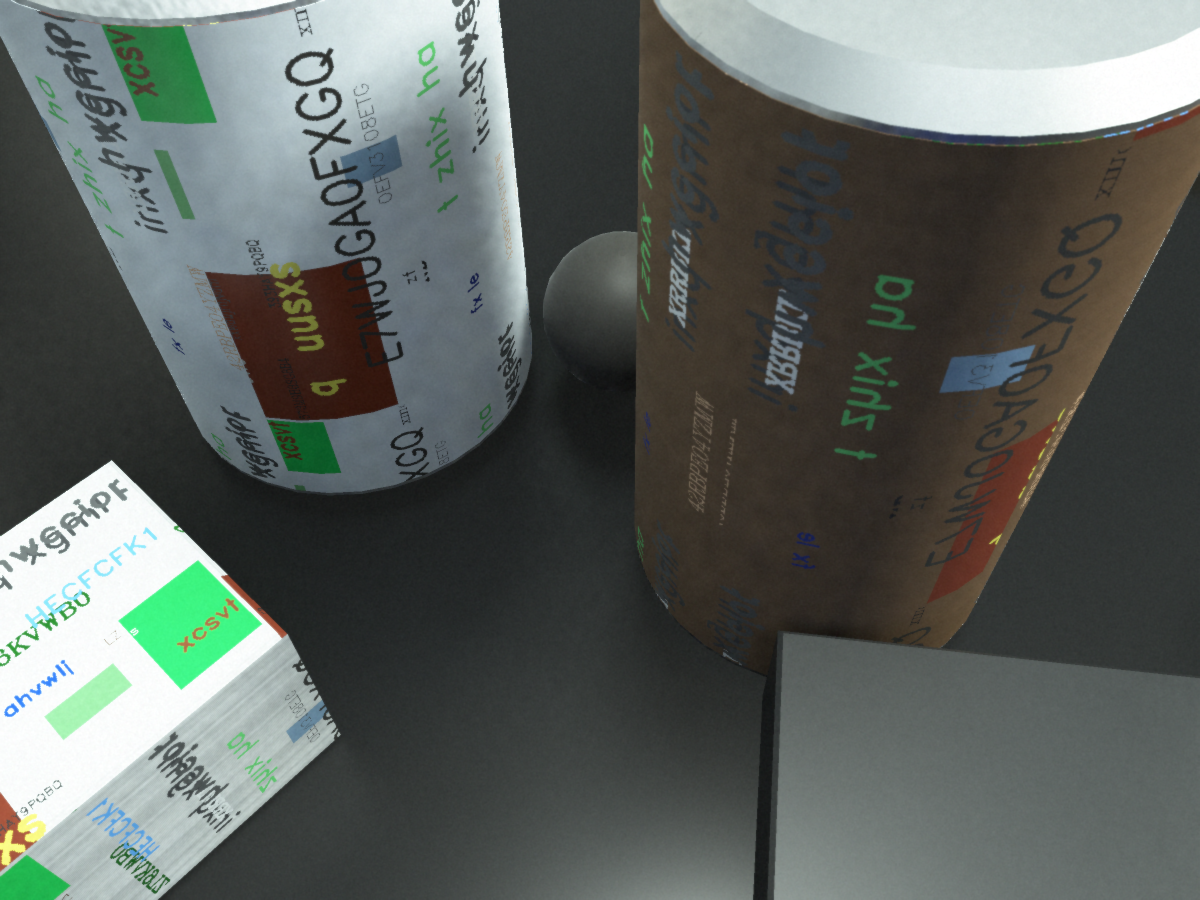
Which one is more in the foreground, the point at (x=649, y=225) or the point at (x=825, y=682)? The point at (x=649, y=225).
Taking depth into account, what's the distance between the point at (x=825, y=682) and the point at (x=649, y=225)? 7.5 cm.
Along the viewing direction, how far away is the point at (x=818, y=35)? 10.1 cm.
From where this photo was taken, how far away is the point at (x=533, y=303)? 25.1 cm.
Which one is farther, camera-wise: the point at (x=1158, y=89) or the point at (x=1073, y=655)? The point at (x=1073, y=655).
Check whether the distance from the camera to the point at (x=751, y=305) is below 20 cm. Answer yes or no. Yes.
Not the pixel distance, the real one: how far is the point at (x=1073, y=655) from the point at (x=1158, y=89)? 12.4 cm.
